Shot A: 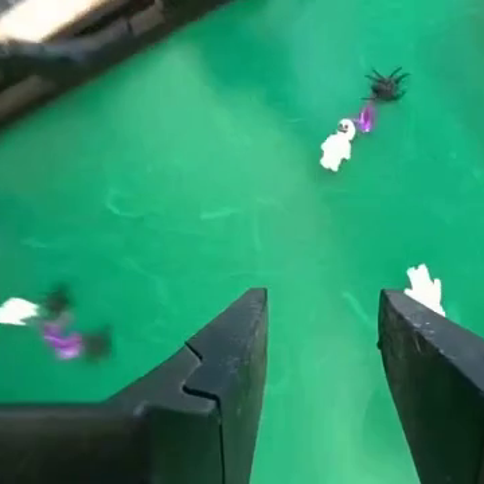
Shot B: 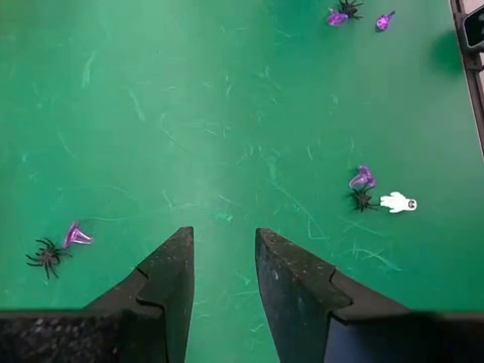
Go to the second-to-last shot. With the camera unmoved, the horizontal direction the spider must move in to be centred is left.
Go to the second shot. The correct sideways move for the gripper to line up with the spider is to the left.
